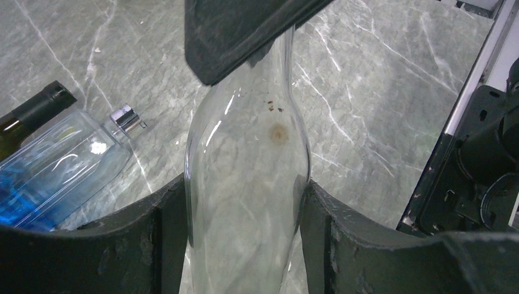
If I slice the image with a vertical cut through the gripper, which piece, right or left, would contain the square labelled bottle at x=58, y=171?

left

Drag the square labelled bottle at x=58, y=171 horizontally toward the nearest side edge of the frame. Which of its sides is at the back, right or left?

right

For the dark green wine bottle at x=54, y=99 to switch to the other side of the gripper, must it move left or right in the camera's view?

right

